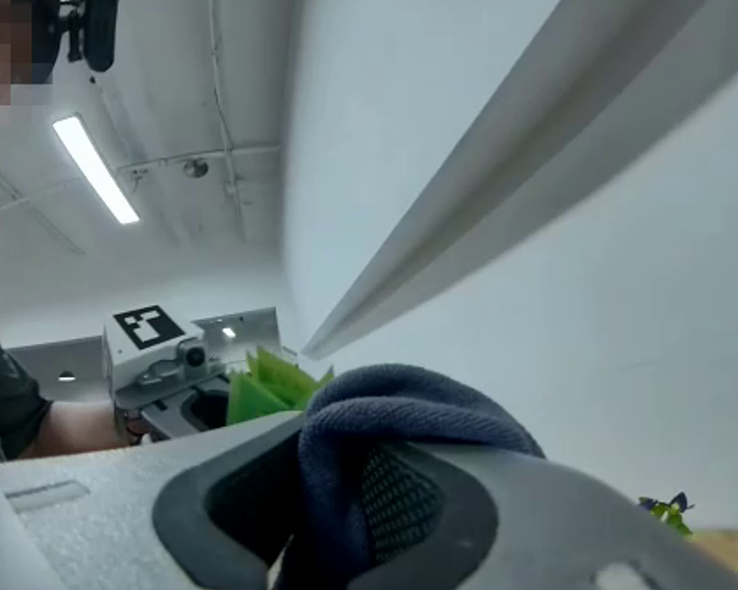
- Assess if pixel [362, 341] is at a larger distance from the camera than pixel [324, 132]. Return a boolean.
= true
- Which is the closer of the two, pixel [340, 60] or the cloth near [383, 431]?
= cloth near [383, 431]
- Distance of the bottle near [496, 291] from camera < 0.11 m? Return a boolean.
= no bottle in this image
